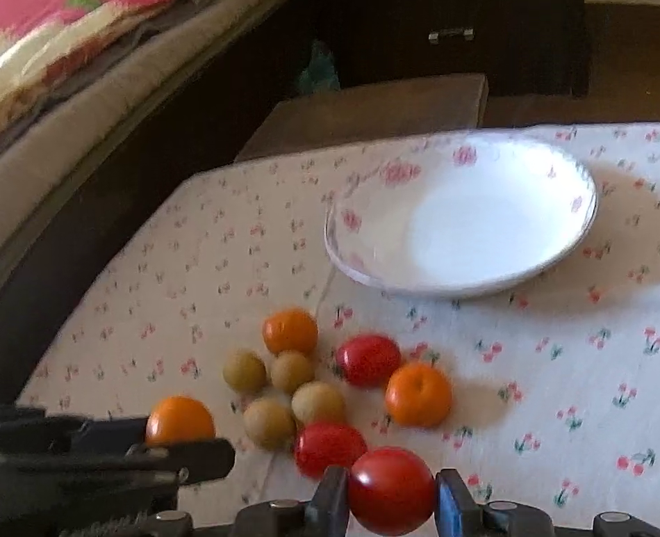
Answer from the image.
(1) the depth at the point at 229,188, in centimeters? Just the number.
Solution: 55.0
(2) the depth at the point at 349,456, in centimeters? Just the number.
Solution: 23.7
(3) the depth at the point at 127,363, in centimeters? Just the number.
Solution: 37.2
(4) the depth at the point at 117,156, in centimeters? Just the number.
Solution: 57.0
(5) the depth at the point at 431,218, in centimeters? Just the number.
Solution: 38.3
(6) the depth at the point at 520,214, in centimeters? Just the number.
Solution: 35.4
